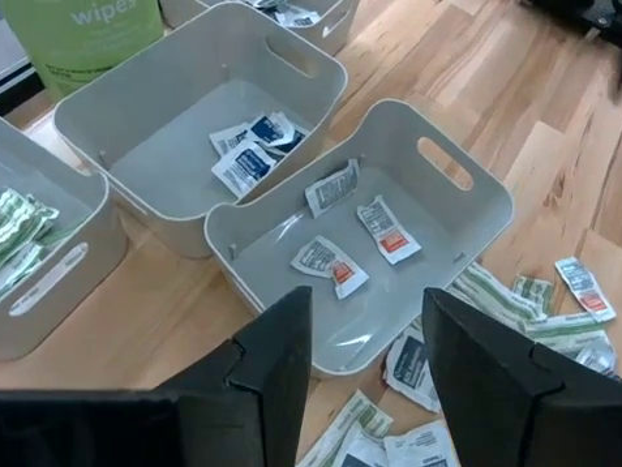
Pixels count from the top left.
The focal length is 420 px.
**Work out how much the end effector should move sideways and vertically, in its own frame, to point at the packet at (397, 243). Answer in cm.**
right 4.8cm, down 7.3cm

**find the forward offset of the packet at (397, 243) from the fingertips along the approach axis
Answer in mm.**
~244mm

